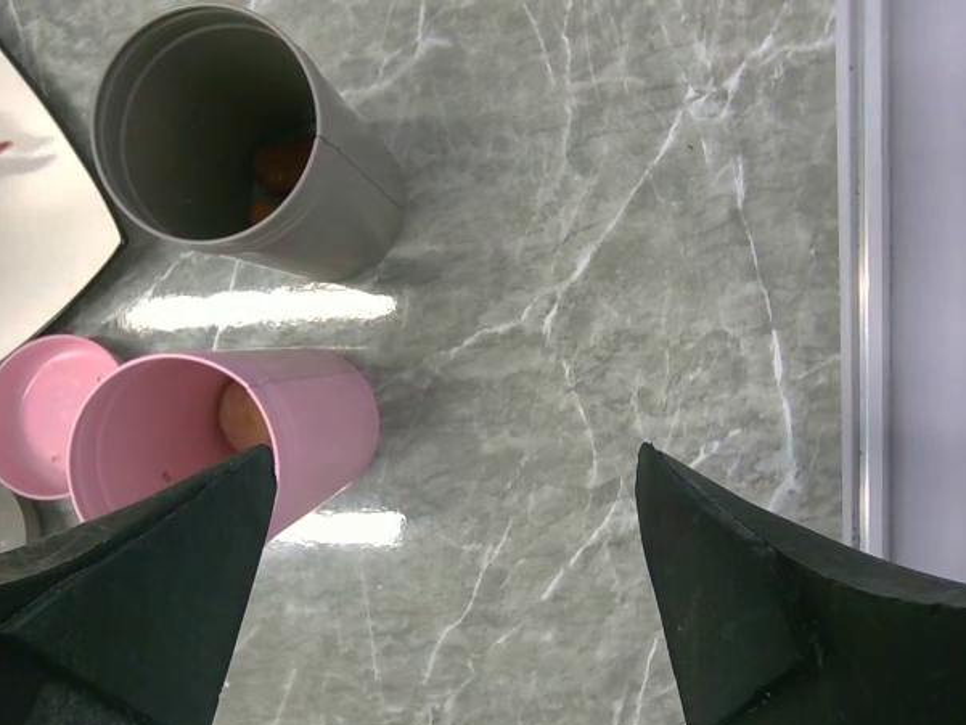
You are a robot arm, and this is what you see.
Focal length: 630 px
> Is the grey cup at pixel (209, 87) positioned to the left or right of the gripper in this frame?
left
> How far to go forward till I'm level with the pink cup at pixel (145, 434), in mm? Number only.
109
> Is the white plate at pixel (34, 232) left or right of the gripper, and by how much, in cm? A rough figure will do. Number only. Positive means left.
30
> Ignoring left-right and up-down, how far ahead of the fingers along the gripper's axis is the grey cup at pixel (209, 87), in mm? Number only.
238
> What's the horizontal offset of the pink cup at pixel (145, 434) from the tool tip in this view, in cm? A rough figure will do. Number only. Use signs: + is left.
17
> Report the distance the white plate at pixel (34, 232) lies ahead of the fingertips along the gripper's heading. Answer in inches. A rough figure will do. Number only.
11
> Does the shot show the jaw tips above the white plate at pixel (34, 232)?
no
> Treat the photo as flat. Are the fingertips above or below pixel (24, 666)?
above
